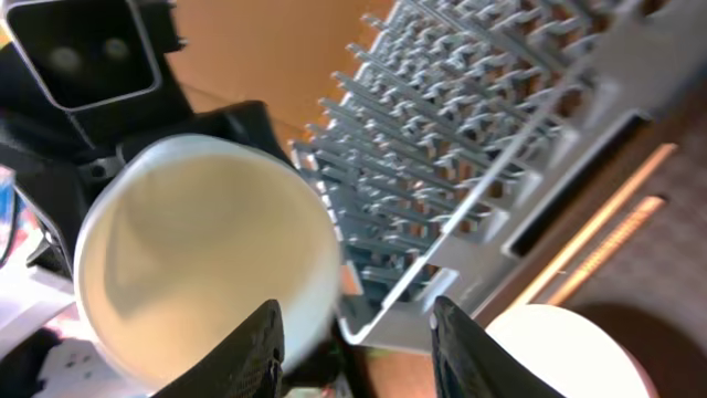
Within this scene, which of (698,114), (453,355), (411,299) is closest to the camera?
(453,355)

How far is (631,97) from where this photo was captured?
0.254 meters

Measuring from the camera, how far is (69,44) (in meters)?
0.133

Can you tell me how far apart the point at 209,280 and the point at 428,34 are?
1.678 feet

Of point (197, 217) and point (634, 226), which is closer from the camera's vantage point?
point (197, 217)

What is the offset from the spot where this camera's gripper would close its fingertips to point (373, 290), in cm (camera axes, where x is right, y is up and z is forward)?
(2.9, -7.9, 34.6)

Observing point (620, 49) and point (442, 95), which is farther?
point (442, 95)

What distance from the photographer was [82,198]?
5.55 inches

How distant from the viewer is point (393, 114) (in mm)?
564

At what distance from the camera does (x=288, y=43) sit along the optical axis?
0.796m

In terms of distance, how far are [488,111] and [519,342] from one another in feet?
0.824

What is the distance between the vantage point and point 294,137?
0.902 m

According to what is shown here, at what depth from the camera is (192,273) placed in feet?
0.440

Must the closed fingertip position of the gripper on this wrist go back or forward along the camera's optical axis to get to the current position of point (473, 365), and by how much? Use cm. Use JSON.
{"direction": "back", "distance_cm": 3.0}

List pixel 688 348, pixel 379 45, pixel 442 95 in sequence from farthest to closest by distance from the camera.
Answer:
pixel 379 45 → pixel 442 95 → pixel 688 348

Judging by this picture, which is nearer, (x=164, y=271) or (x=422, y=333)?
(x=164, y=271)

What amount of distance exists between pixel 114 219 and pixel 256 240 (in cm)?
4.8

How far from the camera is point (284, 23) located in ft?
2.541

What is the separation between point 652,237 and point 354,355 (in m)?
0.390

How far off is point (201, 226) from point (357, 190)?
43.0cm

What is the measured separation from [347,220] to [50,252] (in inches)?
13.68

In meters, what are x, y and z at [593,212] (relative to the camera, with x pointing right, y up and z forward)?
(0.196, -0.013, 0.286)

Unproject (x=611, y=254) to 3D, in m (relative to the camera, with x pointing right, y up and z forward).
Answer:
(0.201, -0.044, 0.273)

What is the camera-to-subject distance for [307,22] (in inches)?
30.68

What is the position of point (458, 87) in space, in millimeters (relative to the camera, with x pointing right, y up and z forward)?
(137, 138, 452)

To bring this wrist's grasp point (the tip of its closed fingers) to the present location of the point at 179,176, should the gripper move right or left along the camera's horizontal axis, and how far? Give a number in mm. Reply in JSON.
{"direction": "left", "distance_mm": 58}

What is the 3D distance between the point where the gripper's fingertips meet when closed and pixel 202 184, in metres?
0.073
